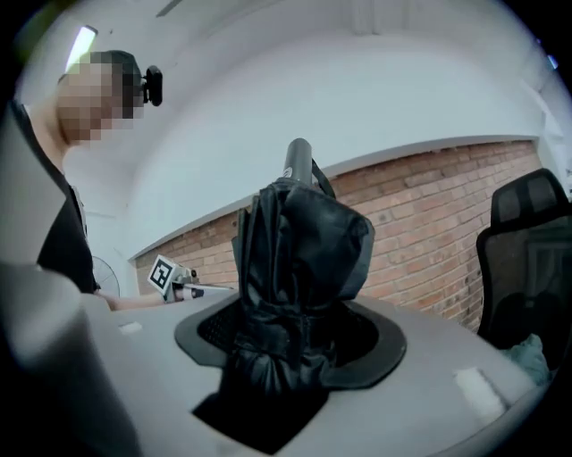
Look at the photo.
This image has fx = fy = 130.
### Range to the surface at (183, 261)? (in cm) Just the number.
89.8

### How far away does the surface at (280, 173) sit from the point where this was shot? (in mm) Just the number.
527

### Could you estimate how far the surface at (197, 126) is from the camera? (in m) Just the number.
0.821

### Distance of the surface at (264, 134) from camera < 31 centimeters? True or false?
false

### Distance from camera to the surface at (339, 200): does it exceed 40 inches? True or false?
false

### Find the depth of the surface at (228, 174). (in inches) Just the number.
24.5

